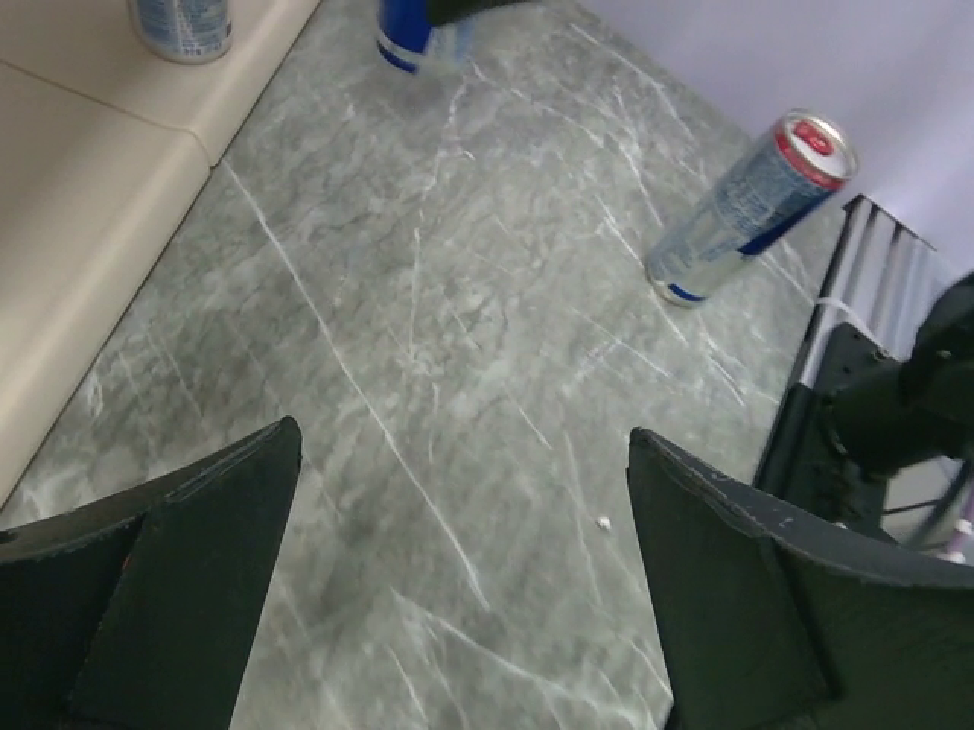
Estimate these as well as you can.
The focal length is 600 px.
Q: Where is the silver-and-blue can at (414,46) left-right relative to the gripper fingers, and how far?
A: That's 3.4 centimeters to the left.
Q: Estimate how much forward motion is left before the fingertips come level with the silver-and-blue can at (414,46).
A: Roughly 24.7 centimeters ahead of the tips.
